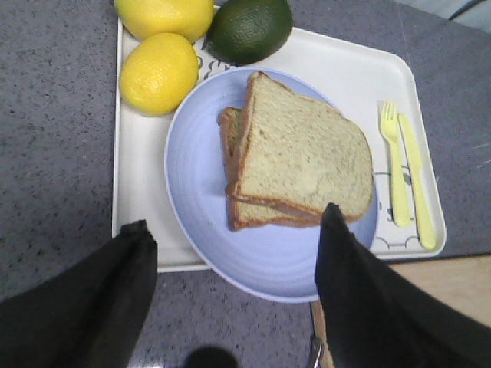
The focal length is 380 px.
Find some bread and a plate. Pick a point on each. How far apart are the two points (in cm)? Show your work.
Bread: at (304, 157), depth ~ 32.1 cm
Plate: at (268, 261), depth ~ 33.4 cm
Gap across the image ~ 9.6 cm
Depth gap = 33.4 - 32.1 = 1.3 cm
Straight-line distance = sqrt(gap across the image**2 + depth gap**2) = sqrt(9.6**2 + 1.3**2) = 9.7 cm
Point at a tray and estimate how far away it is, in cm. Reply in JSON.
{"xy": [358, 77], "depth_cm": 47.8}
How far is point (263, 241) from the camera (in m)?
0.345
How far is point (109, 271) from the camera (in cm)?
8.3
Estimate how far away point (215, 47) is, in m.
0.367
